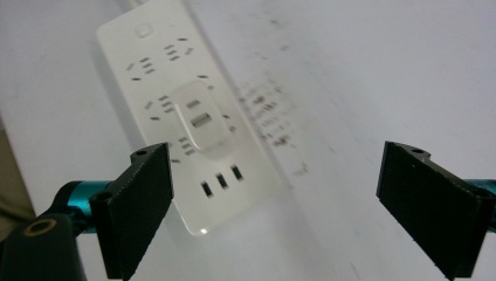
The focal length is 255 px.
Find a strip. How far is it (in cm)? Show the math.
Pixel: (145, 53)
Opposite edges: (142, 136), (228, 88)
Size in pixels = sqrt((228 - 142)^2 + (136 - 88)^2) = 98 px
Actual size: about 8.5 cm
Distance = focal length * actual size / size in pixels = 255 * 8.5 / 98 = 22.1 cm
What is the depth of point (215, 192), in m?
0.21
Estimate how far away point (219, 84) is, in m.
0.22
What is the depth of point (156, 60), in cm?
23.0
